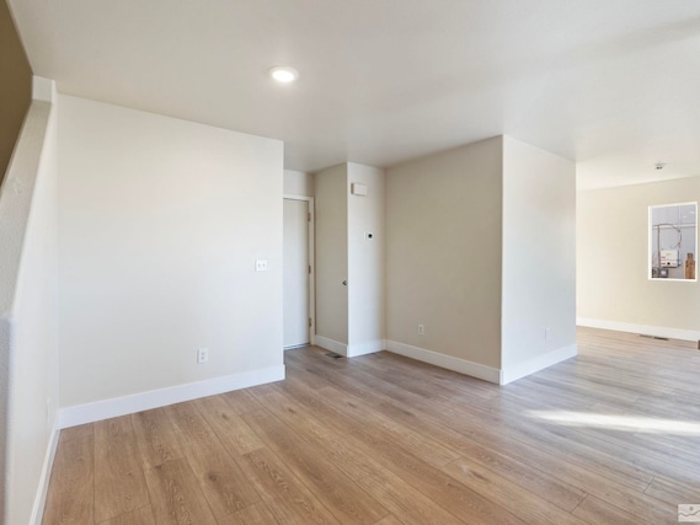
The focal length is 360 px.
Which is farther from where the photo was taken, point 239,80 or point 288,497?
point 239,80

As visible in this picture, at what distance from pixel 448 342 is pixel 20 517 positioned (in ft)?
11.5

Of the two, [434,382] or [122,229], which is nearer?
[122,229]

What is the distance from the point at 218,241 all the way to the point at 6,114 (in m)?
1.86

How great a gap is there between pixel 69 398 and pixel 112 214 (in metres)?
1.40

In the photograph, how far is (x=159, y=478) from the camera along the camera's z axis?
209cm

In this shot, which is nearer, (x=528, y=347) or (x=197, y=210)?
(x=197, y=210)

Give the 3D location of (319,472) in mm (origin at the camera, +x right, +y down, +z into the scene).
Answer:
(-177, 1226, 2119)

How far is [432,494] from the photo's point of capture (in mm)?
1900

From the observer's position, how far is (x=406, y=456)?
89.2 inches

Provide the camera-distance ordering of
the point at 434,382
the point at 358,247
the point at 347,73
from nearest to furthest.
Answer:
the point at 347,73, the point at 434,382, the point at 358,247

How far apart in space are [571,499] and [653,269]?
5.33 metres

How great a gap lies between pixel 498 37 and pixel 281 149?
232cm

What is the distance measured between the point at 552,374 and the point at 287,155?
3775 millimetres

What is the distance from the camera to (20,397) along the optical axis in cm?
141

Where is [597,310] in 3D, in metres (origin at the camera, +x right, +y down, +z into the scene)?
(4.28, 0.83, 6.16)

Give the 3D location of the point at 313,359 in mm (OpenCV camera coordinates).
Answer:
(-442, 1177, 4408)

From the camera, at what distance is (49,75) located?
2.40 metres

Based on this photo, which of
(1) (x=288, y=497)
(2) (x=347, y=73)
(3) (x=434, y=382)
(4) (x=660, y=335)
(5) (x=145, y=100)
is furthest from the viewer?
(4) (x=660, y=335)

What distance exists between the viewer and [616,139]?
3555 millimetres

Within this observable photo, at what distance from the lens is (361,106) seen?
2829 mm

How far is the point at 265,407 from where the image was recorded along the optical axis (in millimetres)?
3035

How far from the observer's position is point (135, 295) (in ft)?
9.69
